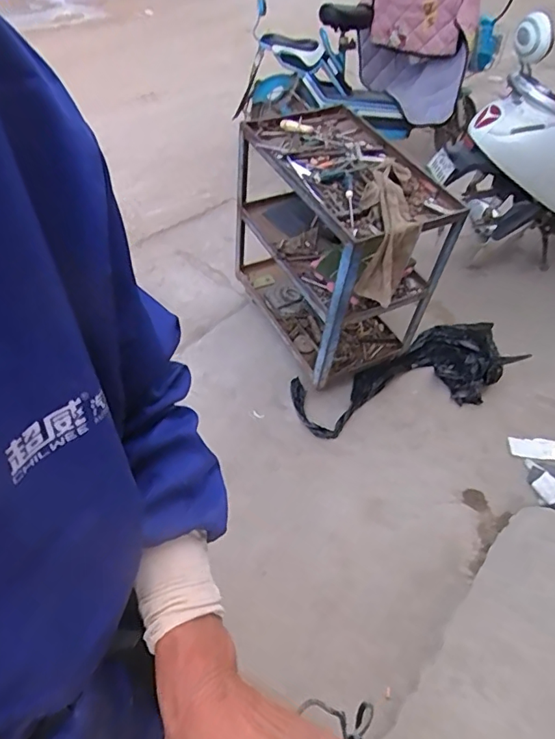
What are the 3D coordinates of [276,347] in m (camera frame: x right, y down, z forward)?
(-0.004, -0.089, 2.030)

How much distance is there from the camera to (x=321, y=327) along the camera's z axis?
78.52 inches

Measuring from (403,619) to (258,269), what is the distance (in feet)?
4.95

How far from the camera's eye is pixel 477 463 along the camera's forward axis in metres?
1.80

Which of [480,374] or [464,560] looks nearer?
[464,560]

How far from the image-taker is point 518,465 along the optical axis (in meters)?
1.80

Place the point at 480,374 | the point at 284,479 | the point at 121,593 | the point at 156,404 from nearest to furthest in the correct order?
the point at 121,593 → the point at 156,404 → the point at 284,479 → the point at 480,374

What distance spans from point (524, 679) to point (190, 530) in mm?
1324

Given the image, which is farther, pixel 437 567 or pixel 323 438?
pixel 323 438

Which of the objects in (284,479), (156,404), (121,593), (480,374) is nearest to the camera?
(121,593)

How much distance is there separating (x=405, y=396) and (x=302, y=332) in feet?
1.57

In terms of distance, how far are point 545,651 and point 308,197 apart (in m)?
1.38

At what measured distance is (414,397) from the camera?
6.602 ft

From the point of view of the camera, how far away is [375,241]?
55.51 inches

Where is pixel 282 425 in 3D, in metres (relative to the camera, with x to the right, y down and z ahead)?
(0.018, 0.200, 1.854)

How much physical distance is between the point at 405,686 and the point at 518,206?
1947 mm

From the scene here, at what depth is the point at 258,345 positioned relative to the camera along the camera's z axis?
2.05 metres

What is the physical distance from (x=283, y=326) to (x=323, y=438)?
49.2 centimetres

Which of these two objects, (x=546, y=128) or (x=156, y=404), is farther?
(x=546, y=128)

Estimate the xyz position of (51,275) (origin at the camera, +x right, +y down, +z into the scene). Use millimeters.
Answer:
(-110, -45, 249)

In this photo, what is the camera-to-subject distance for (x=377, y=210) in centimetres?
141.6

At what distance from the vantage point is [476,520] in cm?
167.0

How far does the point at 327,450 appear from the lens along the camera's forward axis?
177.6cm
